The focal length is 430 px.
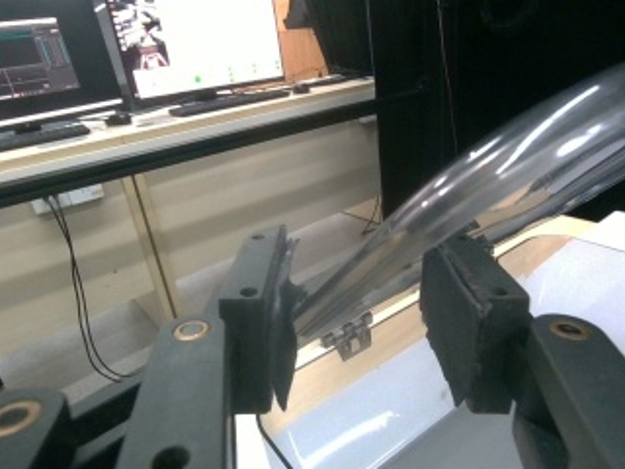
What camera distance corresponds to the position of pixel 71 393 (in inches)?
52.02

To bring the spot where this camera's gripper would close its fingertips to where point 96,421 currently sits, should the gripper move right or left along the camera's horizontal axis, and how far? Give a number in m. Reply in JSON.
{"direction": "left", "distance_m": 0.043}

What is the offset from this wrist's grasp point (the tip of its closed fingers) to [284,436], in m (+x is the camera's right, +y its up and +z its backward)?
(-0.028, -0.122, -0.157)

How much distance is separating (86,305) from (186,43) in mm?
944

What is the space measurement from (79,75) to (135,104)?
18.7 centimetres

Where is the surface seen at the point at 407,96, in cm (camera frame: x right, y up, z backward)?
(27.9, 40.7, -124.9)

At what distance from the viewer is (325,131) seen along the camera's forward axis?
1.598 meters

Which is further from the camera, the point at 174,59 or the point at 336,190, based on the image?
the point at 336,190

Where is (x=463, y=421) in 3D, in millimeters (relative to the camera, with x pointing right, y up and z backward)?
(96, -118, -267)

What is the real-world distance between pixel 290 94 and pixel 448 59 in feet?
1.944

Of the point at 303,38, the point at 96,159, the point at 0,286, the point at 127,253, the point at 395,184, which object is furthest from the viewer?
the point at 303,38

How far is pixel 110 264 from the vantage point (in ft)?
4.118

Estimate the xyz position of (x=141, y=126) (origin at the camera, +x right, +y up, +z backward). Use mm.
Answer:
(-522, 331, -1294)

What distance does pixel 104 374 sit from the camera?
4.507 ft

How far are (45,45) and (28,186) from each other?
77.8 centimetres

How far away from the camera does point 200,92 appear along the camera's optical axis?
62.08 inches

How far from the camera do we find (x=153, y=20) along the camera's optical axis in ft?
4.666

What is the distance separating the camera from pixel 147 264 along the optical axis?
1.332 m

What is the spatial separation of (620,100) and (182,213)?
137.6 centimetres

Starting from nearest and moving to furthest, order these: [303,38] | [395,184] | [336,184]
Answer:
[395,184] < [336,184] < [303,38]

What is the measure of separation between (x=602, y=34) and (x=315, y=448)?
3.739ft

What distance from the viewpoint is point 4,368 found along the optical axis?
4.808 feet

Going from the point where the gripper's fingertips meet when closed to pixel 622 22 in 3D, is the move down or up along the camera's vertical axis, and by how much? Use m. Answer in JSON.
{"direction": "up", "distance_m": 0.480}

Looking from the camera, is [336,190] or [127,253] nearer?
[127,253]

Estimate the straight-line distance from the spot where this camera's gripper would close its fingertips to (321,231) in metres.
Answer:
2.000

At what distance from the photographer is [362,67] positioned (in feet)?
5.980

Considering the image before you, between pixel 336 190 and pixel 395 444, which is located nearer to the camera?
pixel 395 444
